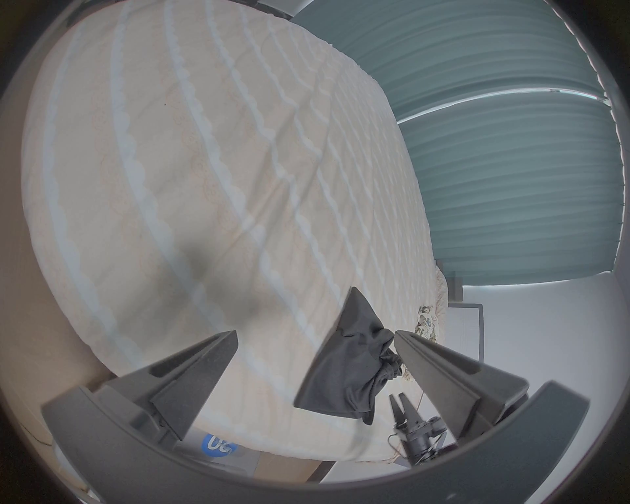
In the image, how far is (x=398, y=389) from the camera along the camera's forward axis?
509 millimetres

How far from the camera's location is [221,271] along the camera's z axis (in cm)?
14.1

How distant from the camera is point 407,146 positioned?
1.19 metres

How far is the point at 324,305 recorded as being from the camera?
23.8cm

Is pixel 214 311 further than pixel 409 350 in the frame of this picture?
Yes

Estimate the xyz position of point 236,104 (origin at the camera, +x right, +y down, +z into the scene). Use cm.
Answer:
(-9.0, -17.2, 14.8)

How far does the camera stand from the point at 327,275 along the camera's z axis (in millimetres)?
248

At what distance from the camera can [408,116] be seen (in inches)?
40.44

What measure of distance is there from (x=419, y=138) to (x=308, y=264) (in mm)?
1553

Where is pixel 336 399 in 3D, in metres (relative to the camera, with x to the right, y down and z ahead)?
(0.036, 0.237, 0.220)

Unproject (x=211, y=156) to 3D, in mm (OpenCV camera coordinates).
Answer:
(-99, -92, 134)

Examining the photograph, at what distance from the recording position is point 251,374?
147 millimetres

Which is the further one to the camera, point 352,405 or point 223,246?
point 352,405

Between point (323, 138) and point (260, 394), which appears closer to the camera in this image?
point (260, 394)

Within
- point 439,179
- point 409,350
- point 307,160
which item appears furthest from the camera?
point 439,179

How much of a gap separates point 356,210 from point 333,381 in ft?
0.99

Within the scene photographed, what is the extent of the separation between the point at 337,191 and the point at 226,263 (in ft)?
0.70

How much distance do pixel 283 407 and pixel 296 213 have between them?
0.25m

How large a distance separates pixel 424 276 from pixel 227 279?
1.00m

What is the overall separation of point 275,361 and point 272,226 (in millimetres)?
153

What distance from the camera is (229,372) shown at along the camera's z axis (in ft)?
0.43

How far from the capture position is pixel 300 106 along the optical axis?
22.5cm

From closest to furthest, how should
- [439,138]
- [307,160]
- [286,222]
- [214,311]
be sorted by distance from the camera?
[214,311]
[286,222]
[307,160]
[439,138]
